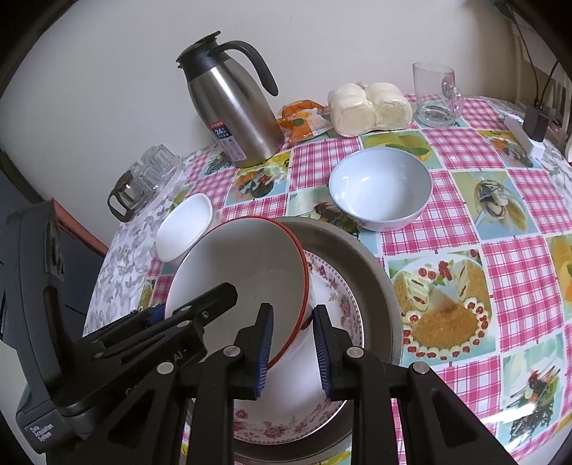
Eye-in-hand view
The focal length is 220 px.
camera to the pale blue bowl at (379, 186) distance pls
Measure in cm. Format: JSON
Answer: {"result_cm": 24.6}
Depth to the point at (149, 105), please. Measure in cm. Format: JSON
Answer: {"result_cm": 44.0}
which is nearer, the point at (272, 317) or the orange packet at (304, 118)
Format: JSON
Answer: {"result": "point at (272, 317)"}
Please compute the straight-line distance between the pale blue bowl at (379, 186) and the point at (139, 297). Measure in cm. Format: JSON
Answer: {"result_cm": 44.8}
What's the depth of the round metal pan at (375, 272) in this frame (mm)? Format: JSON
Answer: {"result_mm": 155}
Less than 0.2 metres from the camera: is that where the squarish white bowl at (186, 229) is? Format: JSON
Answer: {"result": false}
